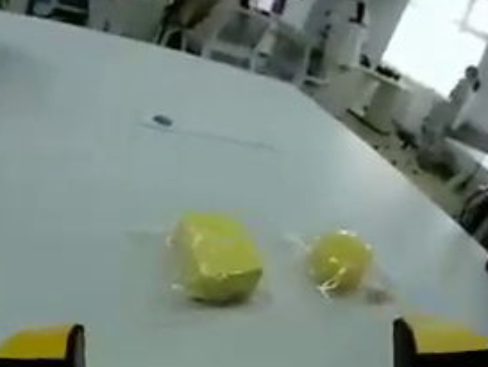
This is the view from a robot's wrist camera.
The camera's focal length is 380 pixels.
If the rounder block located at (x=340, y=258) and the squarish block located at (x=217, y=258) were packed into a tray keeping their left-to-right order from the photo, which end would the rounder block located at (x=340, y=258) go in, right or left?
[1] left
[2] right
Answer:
[2]
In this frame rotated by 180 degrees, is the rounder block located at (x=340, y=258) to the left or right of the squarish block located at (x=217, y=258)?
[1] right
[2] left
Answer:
[2]
